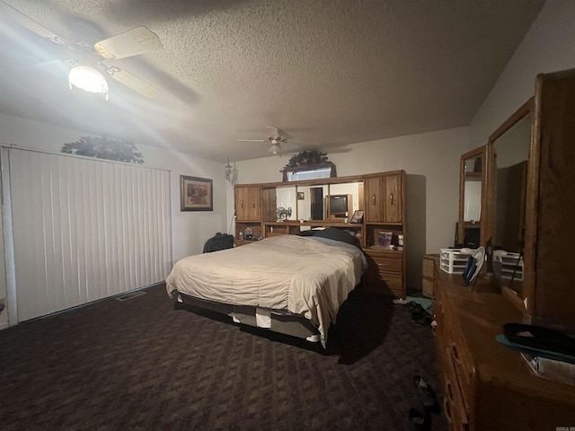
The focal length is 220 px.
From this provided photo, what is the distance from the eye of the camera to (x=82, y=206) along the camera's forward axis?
311cm

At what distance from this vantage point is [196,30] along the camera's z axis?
4.47 ft

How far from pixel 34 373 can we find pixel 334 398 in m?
2.40

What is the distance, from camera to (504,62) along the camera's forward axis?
5.54 ft

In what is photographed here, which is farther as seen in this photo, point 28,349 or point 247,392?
point 28,349

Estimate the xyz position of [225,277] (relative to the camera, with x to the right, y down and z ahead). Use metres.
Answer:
(-0.65, 0.64, 2.29)

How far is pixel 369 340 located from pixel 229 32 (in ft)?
9.11

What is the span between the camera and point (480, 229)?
1842 millimetres

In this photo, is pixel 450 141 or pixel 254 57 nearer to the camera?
pixel 254 57

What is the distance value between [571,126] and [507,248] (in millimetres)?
817

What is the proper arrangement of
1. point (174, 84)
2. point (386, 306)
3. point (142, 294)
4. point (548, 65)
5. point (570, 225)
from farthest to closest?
point (142, 294), point (386, 306), point (174, 84), point (548, 65), point (570, 225)

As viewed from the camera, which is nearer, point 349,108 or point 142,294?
point 349,108

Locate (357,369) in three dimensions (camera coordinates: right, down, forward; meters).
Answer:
(0.57, 1.25, 1.79)

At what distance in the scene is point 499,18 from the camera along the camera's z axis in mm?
1292

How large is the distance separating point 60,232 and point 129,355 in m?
2.10

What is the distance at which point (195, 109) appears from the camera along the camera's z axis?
2.47 metres

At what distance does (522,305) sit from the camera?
41.8 inches

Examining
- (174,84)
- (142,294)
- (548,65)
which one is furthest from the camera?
(142,294)

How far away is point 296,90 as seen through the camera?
2084 mm

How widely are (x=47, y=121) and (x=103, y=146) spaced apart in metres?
0.63

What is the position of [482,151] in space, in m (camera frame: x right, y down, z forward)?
(1.62, -0.53, 1.82)

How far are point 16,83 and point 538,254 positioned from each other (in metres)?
3.77

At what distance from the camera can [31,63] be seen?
165cm
